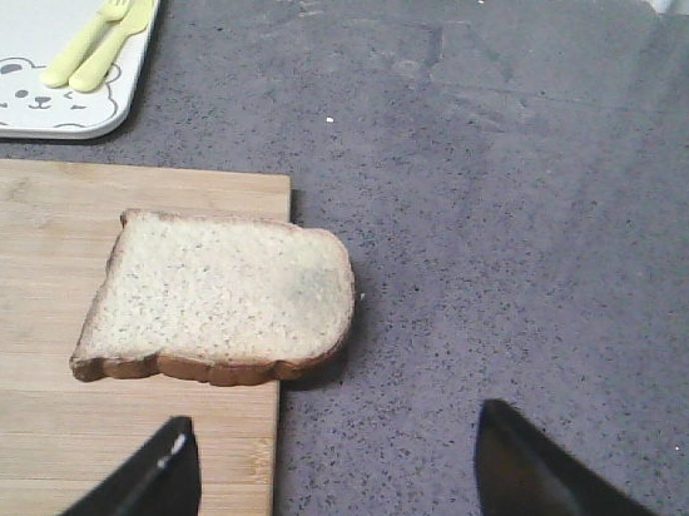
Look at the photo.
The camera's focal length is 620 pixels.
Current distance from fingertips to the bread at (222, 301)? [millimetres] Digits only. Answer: 224
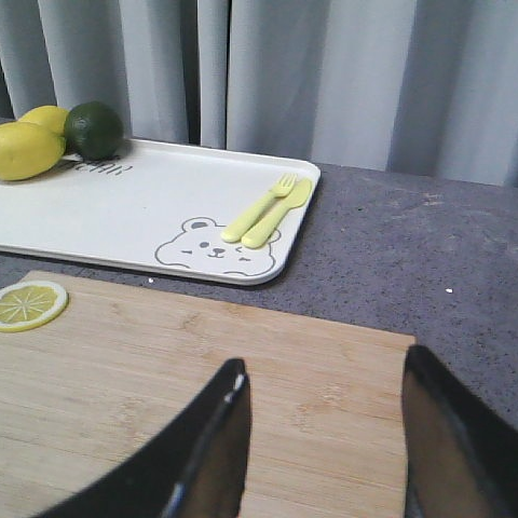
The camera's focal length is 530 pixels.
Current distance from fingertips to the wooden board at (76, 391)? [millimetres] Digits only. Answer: 288
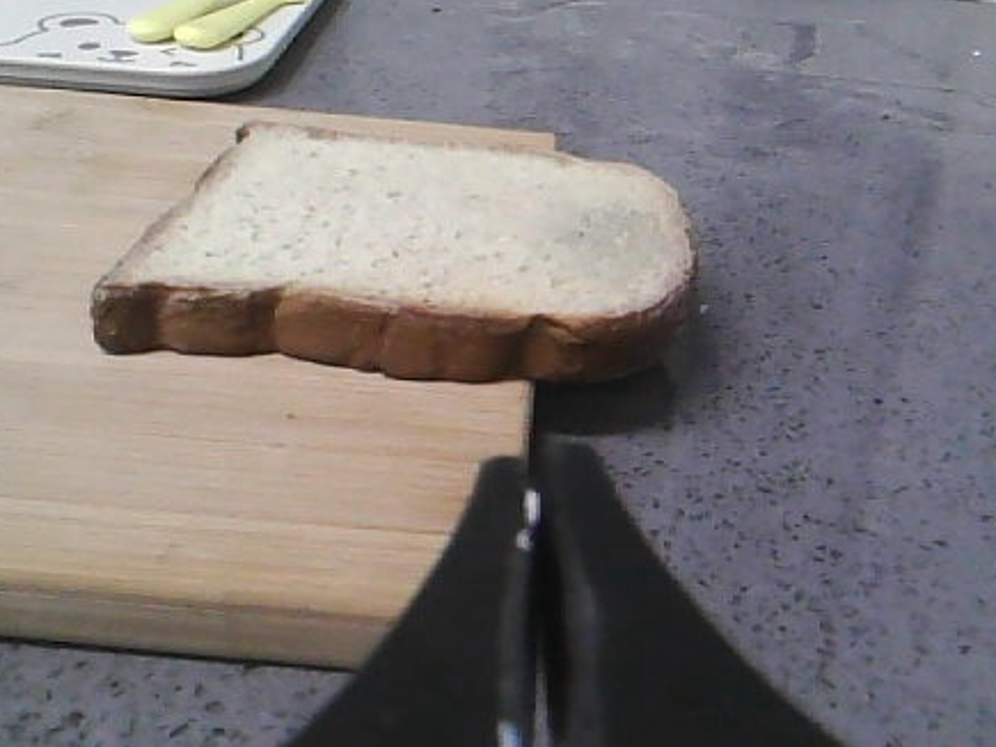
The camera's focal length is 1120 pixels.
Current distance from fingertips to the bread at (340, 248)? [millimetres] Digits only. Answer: 175
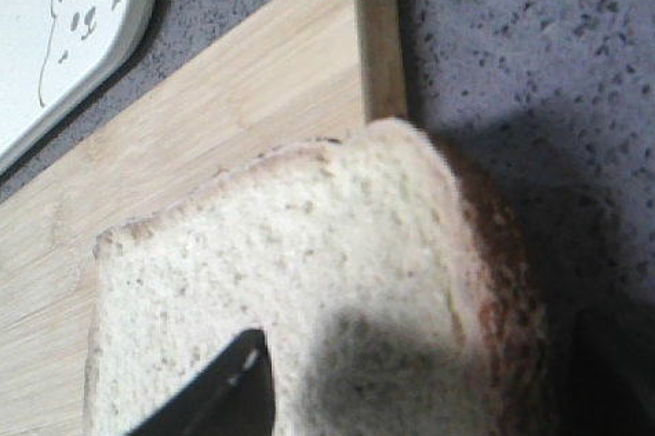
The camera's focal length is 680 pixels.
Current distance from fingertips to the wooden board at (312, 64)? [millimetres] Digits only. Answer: 99
